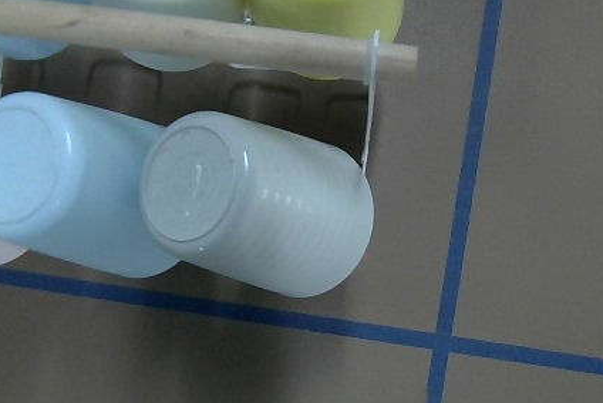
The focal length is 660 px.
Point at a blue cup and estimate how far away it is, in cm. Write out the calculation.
Location: (51, 167)
Opposite edges: (56, 257), (95, 108)
Span in pixels = sqrt((95 - 56)^2 + (257 - 108)^2) = 154 px
True span ≈ 6.0 cm
Depth = focal length * true span / span in pixels = 660 * 6.0 / 154 = 25.7 cm
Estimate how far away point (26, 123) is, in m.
0.24
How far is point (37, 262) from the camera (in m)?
0.40
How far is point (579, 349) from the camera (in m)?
0.40
